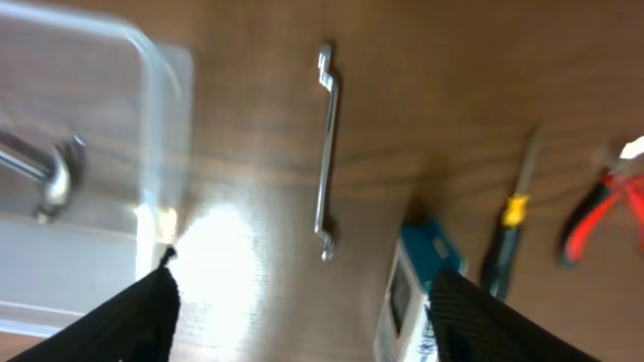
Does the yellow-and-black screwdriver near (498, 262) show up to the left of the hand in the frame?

No

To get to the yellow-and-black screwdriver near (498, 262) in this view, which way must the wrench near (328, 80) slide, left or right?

Right

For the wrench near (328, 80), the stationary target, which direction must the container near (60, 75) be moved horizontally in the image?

Right

